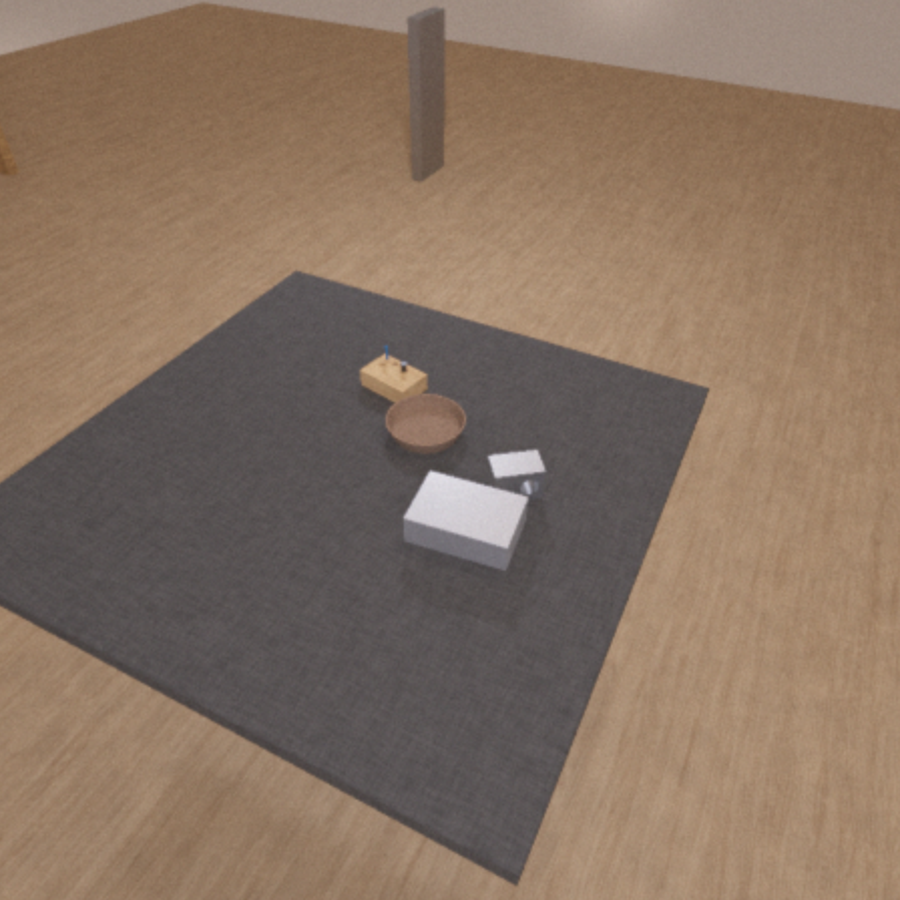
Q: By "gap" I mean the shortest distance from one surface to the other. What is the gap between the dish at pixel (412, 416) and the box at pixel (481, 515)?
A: 69 mm
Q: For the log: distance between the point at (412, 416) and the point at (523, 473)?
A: 218 mm
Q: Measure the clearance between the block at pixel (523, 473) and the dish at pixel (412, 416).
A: 76 mm
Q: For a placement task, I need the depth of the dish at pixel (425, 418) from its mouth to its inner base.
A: 17 mm
